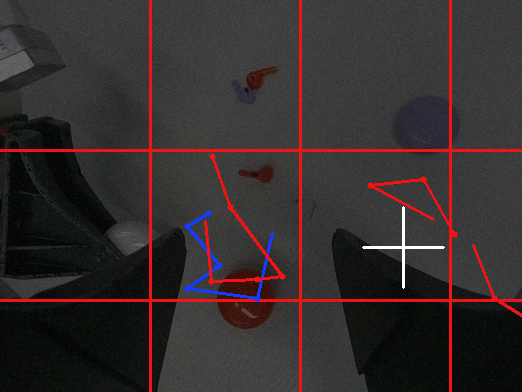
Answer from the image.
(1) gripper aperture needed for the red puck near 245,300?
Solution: 1.9 in
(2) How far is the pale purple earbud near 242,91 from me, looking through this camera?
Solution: 11.9 in
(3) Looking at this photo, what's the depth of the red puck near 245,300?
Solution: 10.3 in
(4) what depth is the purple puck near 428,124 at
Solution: 10.2 in
